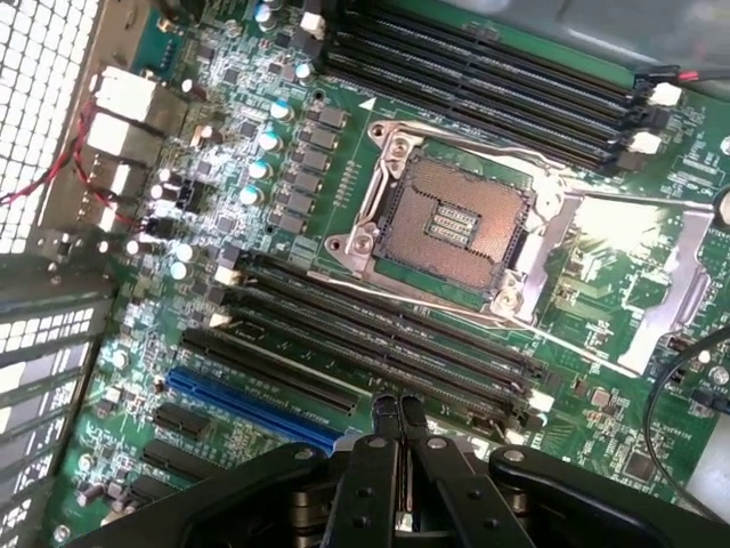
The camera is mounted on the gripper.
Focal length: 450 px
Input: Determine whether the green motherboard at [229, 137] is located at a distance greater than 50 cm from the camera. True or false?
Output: false
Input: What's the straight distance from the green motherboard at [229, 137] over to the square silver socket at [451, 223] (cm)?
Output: 11.2 cm
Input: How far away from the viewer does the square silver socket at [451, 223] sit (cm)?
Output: 20.3 cm
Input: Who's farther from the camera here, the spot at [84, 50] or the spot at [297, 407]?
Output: the spot at [297, 407]
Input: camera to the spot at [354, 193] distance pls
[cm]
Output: 20.8 cm
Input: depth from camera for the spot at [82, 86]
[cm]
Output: 18.1 cm
